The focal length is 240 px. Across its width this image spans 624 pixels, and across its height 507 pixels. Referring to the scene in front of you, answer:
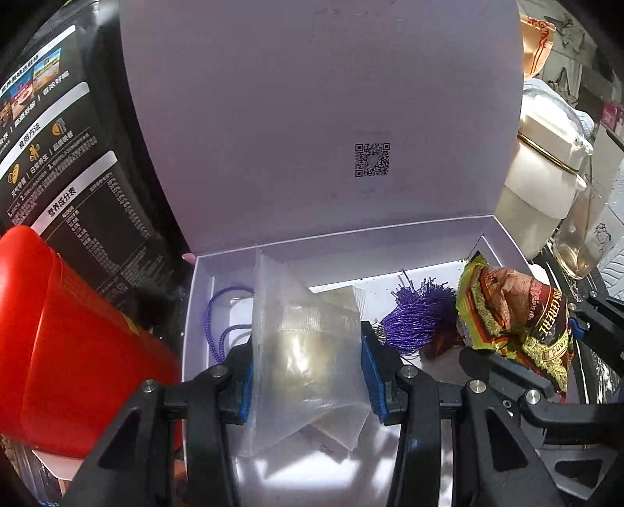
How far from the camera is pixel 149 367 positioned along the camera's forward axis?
4.01 inches

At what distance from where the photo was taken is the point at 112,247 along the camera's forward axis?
111 millimetres

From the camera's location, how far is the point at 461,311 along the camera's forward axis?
0.106 metres

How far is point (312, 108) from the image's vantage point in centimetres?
9.0

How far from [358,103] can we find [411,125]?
0.099ft

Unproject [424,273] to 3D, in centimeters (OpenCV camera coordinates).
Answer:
(9.2, 0.8, 17.9)

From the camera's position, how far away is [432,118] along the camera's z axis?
0.094 meters

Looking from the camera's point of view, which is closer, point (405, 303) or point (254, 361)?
point (254, 361)

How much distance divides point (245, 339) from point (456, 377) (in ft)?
0.501

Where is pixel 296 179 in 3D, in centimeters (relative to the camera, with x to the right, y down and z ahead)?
(-0.7, -4.2, 11.5)

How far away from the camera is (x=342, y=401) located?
7.9 centimetres

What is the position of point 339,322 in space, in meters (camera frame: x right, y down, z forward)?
(0.013, 0.026, 0.104)

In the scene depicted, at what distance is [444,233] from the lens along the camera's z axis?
153 millimetres

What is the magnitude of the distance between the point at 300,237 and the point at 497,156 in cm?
14.2

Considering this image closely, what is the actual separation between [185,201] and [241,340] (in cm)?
10.1

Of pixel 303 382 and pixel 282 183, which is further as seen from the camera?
pixel 282 183

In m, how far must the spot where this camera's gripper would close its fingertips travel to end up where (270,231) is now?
0.058

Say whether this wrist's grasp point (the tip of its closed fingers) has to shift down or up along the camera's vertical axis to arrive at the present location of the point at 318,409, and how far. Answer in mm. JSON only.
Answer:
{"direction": "down", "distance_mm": 18}

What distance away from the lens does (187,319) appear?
0.373ft

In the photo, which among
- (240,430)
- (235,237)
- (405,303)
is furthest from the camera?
(405,303)

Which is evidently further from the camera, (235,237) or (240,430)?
(235,237)

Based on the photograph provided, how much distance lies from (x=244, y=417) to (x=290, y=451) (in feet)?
0.273

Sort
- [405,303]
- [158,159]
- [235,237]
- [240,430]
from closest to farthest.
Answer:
1. [240,430]
2. [158,159]
3. [235,237]
4. [405,303]

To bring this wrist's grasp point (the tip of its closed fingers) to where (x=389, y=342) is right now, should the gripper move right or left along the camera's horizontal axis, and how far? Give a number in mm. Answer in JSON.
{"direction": "right", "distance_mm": 49}

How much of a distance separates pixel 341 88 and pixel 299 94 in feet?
0.061

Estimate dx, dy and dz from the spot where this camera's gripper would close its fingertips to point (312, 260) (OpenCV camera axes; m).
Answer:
(0.002, -0.037, 0.026)

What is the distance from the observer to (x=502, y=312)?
0.279 ft
